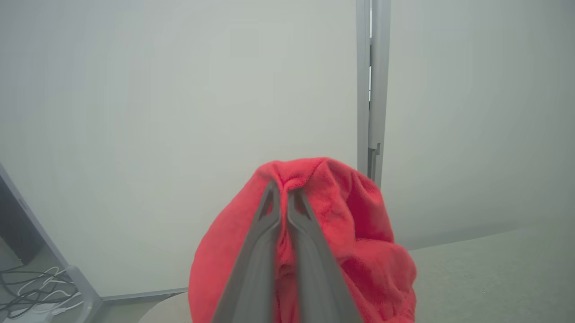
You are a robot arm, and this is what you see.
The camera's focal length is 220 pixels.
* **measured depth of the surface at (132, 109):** 19.6 inches
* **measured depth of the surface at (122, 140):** 20.7 inches
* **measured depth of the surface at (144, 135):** 20.6 inches
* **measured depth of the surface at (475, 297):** 12.1 inches
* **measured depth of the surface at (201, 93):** 19.3 inches
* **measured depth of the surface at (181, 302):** 15.5 inches
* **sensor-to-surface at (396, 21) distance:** 18.0 inches
